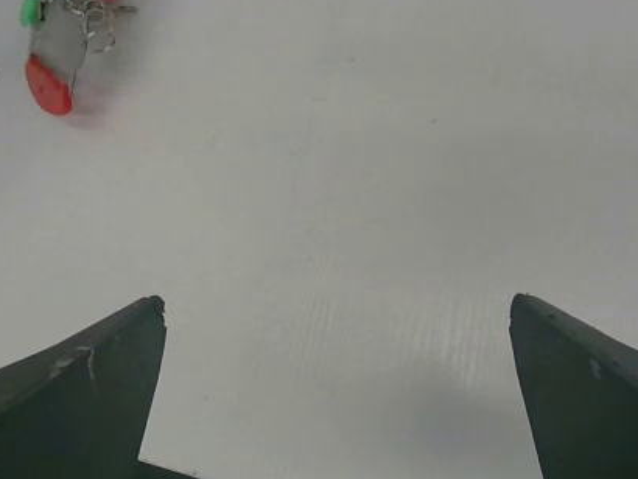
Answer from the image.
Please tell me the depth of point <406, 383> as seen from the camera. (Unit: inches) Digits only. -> 14.4
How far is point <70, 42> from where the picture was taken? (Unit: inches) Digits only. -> 18.8
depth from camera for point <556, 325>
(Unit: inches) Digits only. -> 4.6
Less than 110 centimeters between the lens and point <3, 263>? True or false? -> True
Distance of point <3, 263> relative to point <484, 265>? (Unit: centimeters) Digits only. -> 36.5
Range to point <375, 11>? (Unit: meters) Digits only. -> 0.428
